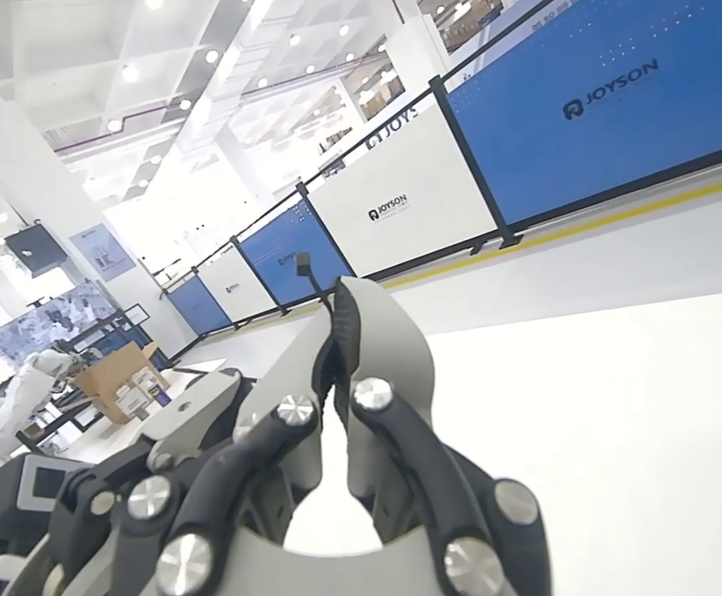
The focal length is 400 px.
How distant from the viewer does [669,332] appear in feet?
1.262

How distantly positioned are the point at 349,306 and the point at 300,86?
275.97 inches

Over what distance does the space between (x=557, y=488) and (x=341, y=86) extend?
22.633ft

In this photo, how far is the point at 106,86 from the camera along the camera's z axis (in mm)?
4622

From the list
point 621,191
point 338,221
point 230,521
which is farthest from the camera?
point 338,221

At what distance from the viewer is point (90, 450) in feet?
4.905

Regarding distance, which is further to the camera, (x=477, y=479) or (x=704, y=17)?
(x=704, y=17)

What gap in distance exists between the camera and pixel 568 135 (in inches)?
79.28

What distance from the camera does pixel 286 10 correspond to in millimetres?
5217

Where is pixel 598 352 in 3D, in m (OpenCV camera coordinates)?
(0.256, 0.060, 0.414)

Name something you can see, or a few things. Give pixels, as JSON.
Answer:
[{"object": "thin black plastic zip tie", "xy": [304, 263]}]

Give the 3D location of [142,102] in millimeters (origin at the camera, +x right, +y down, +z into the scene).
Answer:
(-3003, -2680, 5116)

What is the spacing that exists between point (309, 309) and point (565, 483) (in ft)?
11.299

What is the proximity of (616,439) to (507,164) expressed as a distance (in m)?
2.187

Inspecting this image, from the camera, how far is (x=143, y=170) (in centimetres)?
572.7

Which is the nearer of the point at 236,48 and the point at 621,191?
the point at 621,191

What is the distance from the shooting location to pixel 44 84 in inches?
162.23

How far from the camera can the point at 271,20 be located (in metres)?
5.233
